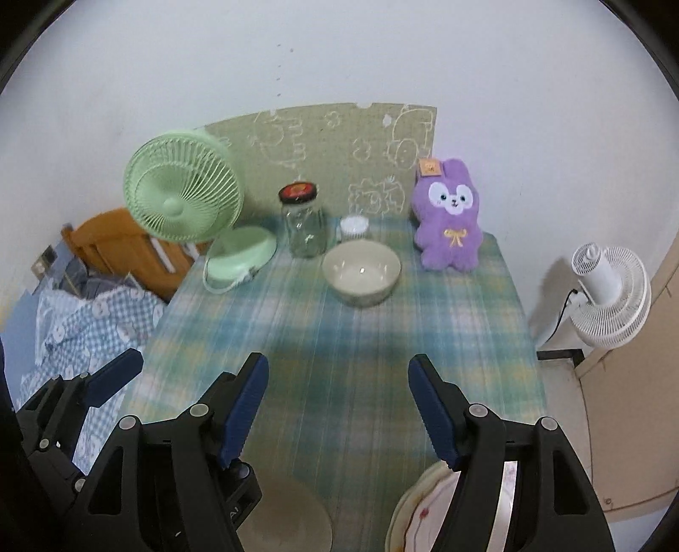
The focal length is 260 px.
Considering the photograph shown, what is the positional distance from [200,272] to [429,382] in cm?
57.0

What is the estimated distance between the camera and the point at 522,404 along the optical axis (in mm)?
288

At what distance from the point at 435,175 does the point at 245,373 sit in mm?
480

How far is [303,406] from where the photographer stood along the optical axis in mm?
331

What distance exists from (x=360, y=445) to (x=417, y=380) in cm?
24.8

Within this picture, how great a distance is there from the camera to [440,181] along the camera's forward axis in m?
0.436

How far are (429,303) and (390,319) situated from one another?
7.8 centimetres

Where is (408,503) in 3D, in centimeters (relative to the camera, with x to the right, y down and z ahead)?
(7.5, 22.4, 20.1)

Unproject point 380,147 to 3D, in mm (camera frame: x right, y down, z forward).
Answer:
(86, -289, 469)

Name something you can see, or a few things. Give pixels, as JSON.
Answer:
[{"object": "patterned plate", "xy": [417, 511]}]

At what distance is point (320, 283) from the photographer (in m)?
0.485

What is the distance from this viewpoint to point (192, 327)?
43.7cm

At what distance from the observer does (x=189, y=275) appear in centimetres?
53.5

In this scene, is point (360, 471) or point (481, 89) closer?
point (360, 471)

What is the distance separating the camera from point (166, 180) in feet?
0.998

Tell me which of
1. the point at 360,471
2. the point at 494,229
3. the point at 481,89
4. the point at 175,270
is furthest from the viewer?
the point at 175,270

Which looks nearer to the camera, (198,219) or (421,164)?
(198,219)

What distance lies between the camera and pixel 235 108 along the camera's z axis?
42.2cm
